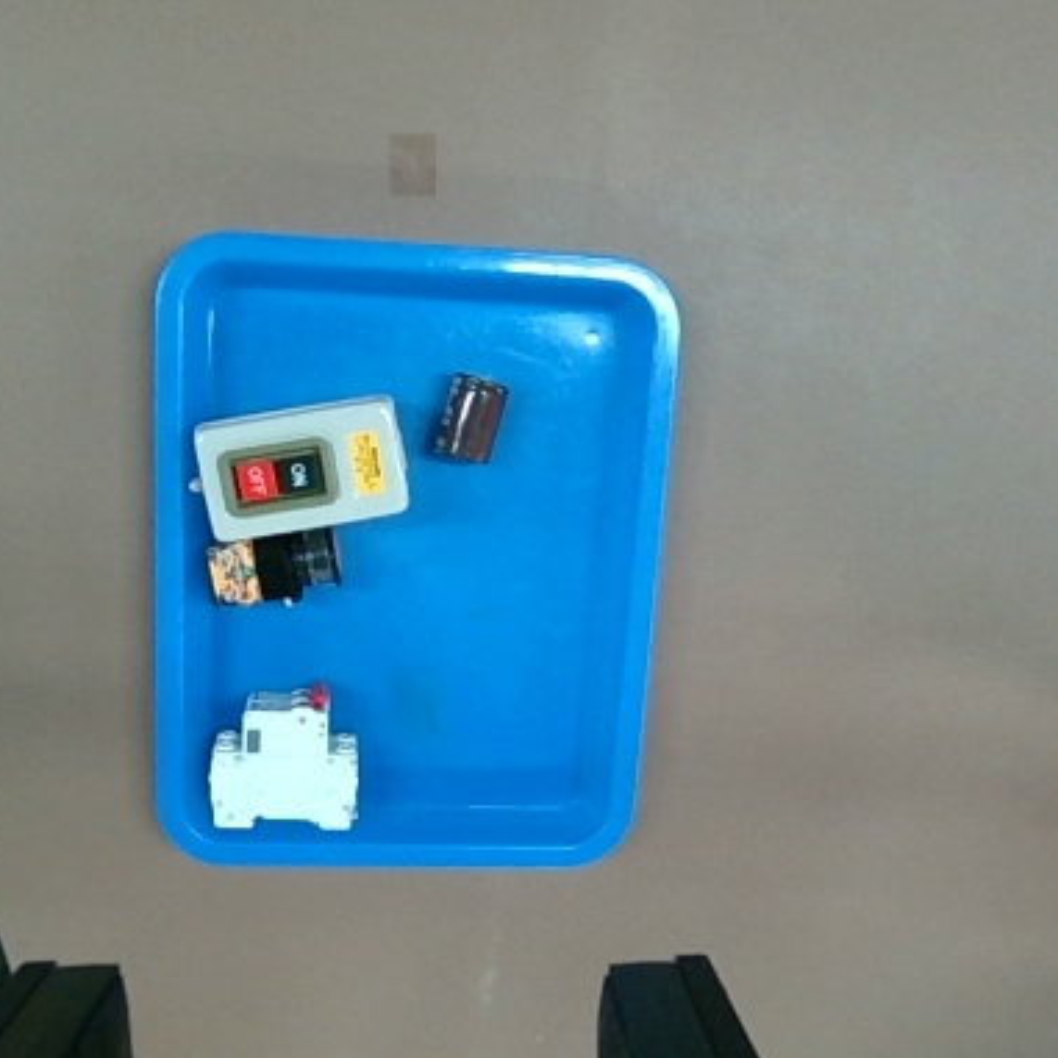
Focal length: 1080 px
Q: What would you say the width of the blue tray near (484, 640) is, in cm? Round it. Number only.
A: 26
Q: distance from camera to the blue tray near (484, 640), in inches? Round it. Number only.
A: 24
